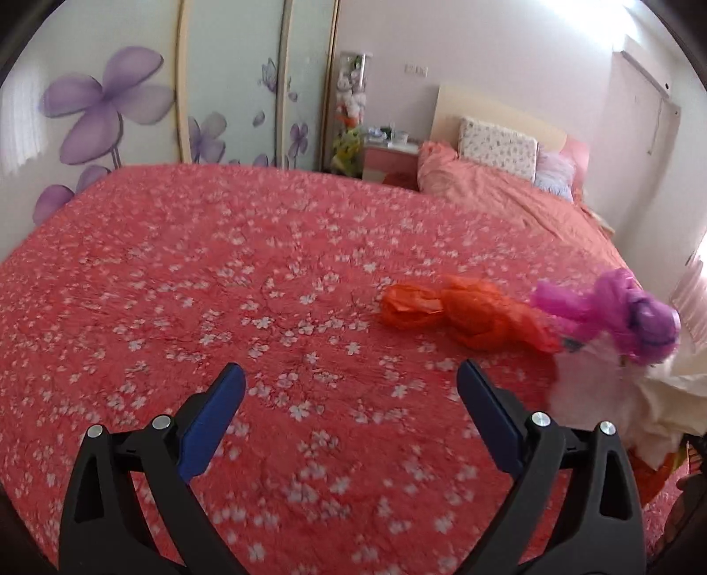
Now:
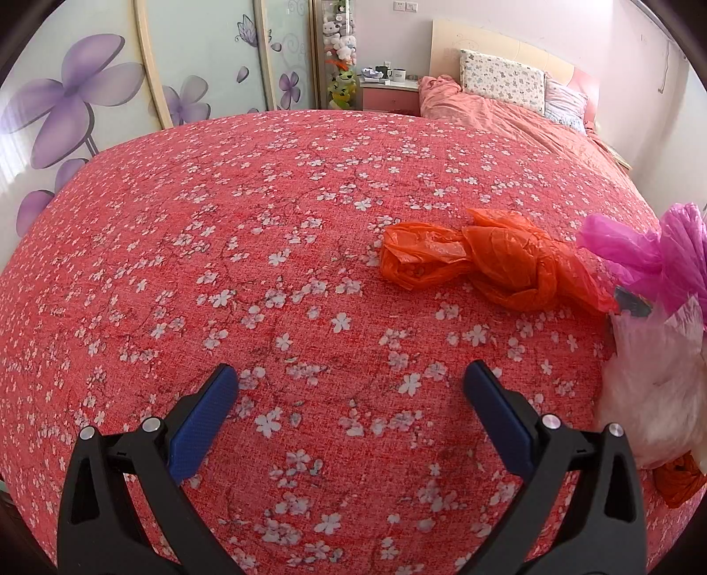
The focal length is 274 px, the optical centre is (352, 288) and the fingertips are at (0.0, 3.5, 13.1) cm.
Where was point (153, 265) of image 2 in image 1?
[198, 288]
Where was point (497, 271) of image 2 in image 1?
[463, 322]
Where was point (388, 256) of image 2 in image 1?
[387, 306]
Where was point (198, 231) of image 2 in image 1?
[239, 268]
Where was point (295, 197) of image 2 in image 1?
[319, 255]
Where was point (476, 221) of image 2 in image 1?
[452, 286]
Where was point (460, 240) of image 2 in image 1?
[439, 299]
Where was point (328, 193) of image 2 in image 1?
[344, 255]
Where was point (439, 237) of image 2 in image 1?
[424, 295]
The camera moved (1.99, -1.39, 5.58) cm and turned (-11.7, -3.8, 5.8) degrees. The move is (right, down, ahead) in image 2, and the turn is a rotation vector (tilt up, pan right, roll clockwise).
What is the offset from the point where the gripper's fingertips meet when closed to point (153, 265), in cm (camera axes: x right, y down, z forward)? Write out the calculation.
Match in image 1: (198, 288)
Lens distortion: too large to triangulate
Estimated depth ≈ 14.7 cm
Right of the camera ≈ -13.4 cm
Down from the camera ≈ -1.5 cm
From the fingertips = (right, down, depth) - fingertips = (-13.4, -1.5, 14.7) - (0.0, 3.5, 13.1) = (-13.4, -5.0, 1.6) cm
Is that point where the fingertips would close? no
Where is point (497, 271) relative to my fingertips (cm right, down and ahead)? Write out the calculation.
Match in image 1: (463, 322)
Lens distortion: too large to triangulate
Estimated depth ≈ 12.5 cm
Right of the camera ≈ 7.4 cm
Down from the camera ≈ -0.9 cm
From the fingertips = (right, down, depth) - fingertips = (7.4, -0.9, 12.5) - (0.0, 3.5, 13.1) = (7.4, -4.4, -0.6) cm
Is that point where the fingertips would close? no
